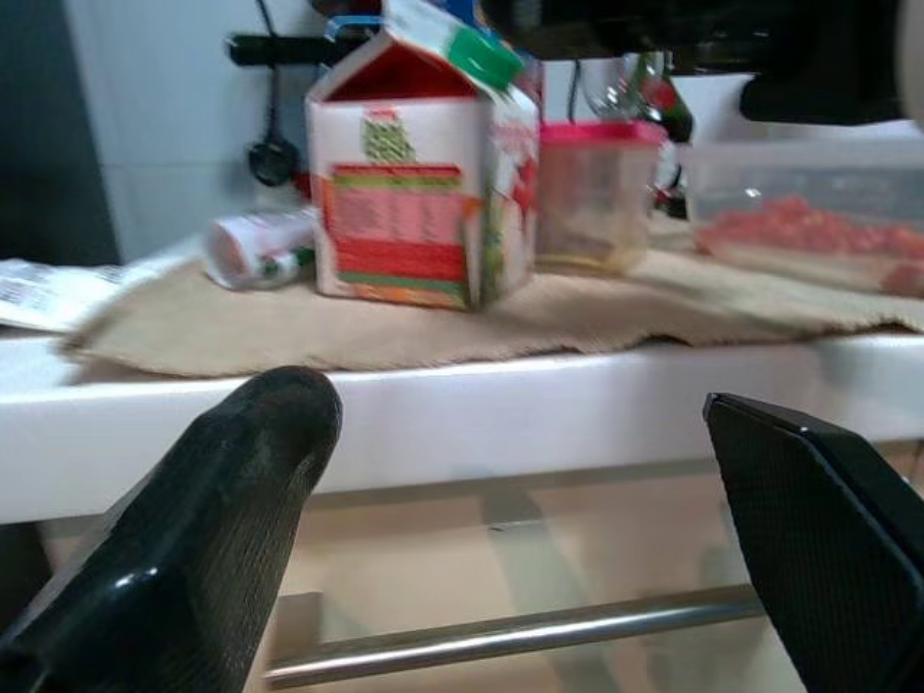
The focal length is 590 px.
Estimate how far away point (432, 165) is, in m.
0.195
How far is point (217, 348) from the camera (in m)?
0.174
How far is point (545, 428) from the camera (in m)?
0.171
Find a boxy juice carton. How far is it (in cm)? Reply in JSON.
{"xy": [425, 136], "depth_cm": 19.3}
